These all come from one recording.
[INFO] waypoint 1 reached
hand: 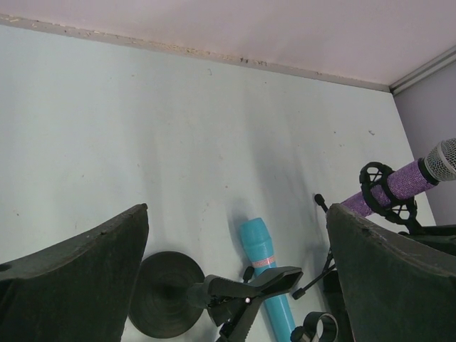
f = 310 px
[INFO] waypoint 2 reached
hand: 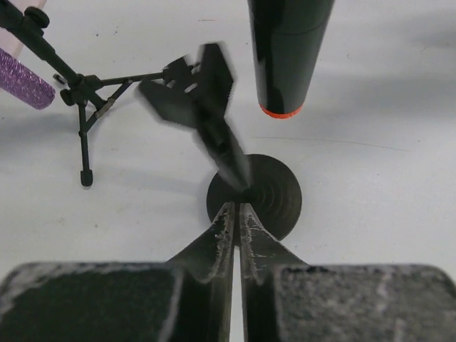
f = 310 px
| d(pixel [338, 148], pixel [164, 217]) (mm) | 226 |
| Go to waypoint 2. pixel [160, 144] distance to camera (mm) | 411 |
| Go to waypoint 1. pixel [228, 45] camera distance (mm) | 596 |
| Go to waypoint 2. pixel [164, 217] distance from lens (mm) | 375 |
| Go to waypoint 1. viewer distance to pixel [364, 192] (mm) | 434 |
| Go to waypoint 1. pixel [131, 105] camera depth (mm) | 484 |
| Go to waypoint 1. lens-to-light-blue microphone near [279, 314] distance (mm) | 455 |
